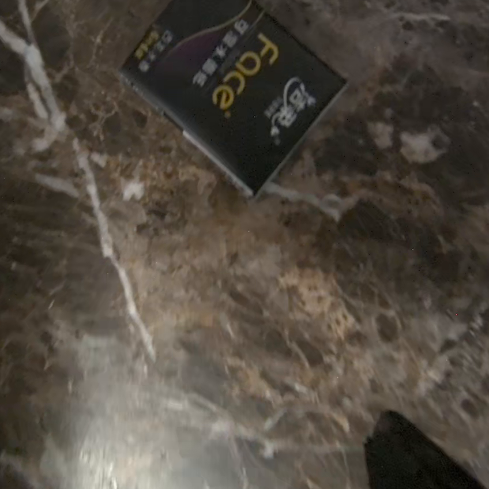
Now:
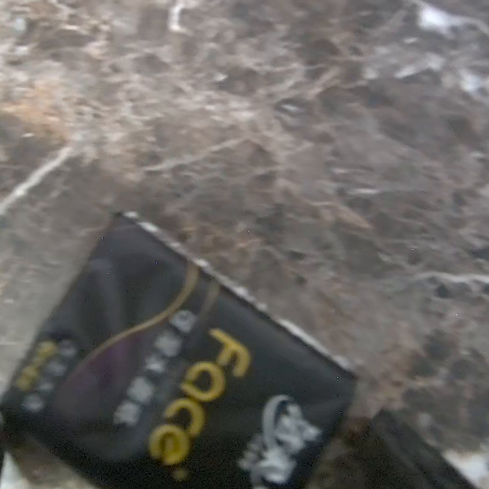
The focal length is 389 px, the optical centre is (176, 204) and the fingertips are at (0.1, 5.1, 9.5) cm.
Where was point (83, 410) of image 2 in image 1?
[174, 73]
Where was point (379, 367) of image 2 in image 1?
[359, 78]
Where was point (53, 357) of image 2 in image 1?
[158, 41]
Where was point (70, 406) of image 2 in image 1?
[166, 70]
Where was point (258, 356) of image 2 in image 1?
[284, 52]
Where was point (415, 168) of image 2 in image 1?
out of view
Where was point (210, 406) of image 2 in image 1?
[250, 78]
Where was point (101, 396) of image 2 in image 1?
[185, 67]
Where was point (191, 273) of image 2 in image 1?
out of view
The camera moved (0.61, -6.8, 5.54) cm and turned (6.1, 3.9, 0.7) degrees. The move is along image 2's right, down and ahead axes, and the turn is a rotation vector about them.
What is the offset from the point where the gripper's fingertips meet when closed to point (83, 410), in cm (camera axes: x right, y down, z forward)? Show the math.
Match in image 1: (174, 73)
Lens distortion: small, but non-square pixels can throw off triangulation
Depth by eye ≈ 8.2 cm
Right of the camera ≈ -2.0 cm
Down from the camera ≈ 4.1 cm
From the fingertips = (right, down, depth) - fingertips = (-2.0, 4.1, 8.2) - (0.1, 5.1, 9.5) = (-2.1, -1.0, -1.3) cm
Between the fingers? maybe
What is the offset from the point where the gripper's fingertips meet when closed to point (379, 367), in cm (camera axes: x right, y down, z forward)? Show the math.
Match in image 1: (359, 78)
Lens distortion: small, but non-square pixels can throw off triangulation
Depth by eye ≈ 10.0 cm
Right of the camera ≈ 5.2 cm
Down from the camera ≈ 3.9 cm
From the fingertips = (right, down, depth) - fingertips = (5.2, 3.9, 10.0) - (0.1, 5.1, 9.5) = (5.1, -1.2, 0.5) cm
Between the fingers? no
